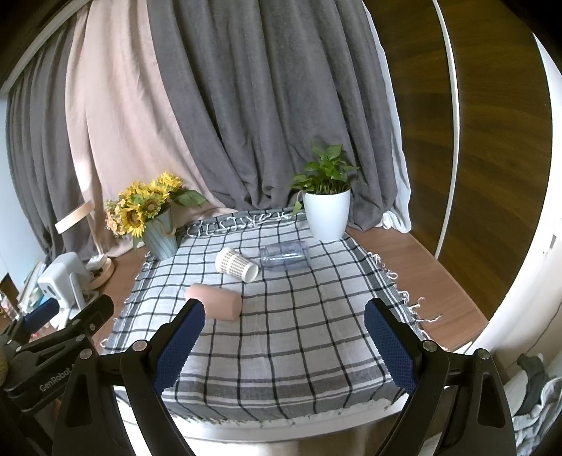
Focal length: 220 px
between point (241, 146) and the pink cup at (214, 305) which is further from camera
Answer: Point (241, 146) is farther.
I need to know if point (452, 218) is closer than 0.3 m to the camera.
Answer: No.
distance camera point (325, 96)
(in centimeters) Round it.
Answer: Around 51 cm.
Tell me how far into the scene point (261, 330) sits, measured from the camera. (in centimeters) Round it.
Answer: Estimated at 40 cm.
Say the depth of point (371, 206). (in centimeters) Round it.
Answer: I'd estimate 63 cm.
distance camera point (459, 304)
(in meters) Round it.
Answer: 0.36 m or so.
